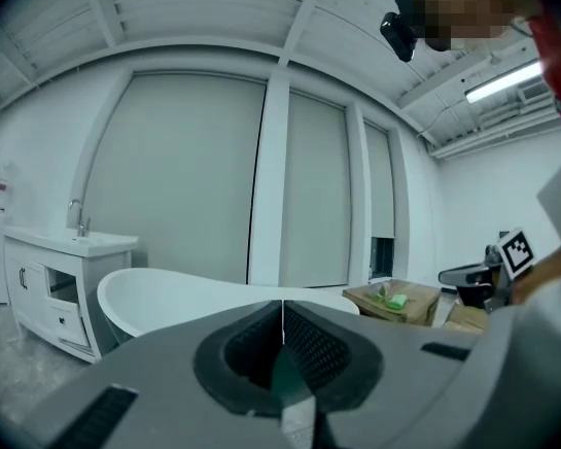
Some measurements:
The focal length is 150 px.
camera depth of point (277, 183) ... 117 centimetres
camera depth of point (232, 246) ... 116 centimetres
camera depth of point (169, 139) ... 103 centimetres
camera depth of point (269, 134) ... 118 centimetres
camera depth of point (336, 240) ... 145 centimetres
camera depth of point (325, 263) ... 141 centimetres
